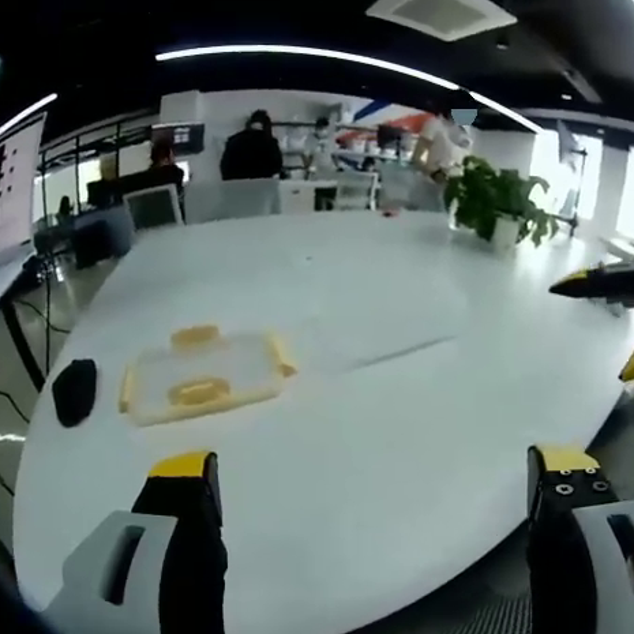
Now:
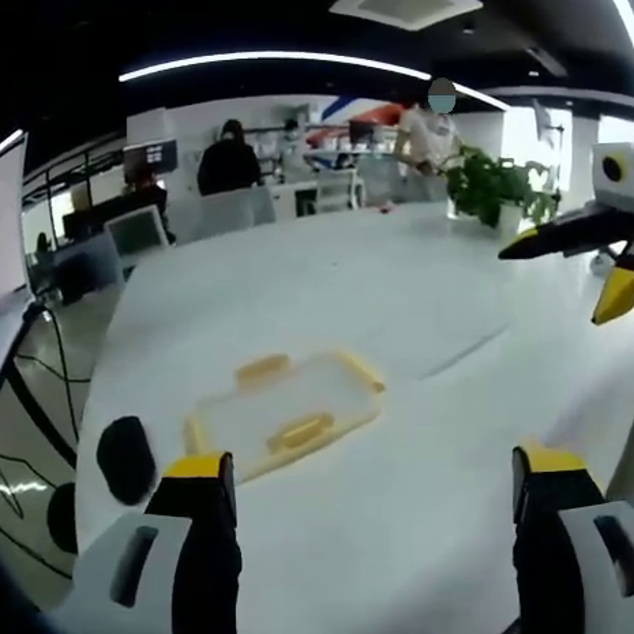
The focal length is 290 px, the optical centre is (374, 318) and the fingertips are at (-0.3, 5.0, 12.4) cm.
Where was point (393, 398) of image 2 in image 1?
[300, 382]
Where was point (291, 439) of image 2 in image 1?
[187, 396]
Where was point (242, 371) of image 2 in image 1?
[177, 335]
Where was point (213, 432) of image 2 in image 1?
[145, 383]
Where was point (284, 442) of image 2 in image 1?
[181, 397]
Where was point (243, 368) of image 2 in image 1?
[178, 333]
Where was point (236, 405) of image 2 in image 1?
[169, 365]
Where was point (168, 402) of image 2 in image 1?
[121, 354]
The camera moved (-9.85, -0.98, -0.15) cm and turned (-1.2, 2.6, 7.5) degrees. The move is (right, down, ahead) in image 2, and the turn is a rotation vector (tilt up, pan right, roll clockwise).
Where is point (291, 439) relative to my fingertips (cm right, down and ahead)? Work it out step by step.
Same point in image 1: (187, 396)
Lens distortion: too large to triangulate
Depth ~ 20.6 cm
Right of the camera ~ -6.5 cm
Down from the camera ~ 9.5 cm
From the fingertips = (right, down, depth) - fingertips = (-6.5, 9.5, 20.6) - (-0.3, 5.0, 12.4) = (-6.2, 4.5, 8.2) cm
If I closed now, would that point be between the fingertips? no
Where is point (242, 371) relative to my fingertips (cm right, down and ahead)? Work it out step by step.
Same point in image 1: (177, 335)
Lens distortion: too large to triangulate
Depth ~ 26.6 cm
Right of the camera ~ -13.2 cm
Down from the camera ~ 5.3 cm
From the fingertips = (right, down, depth) - fingertips = (-13.2, 5.3, 26.6) - (-0.3, 5.0, 12.4) = (-12.9, 0.3, 14.2) cm
If I closed now, would that point be between the fingertips? no
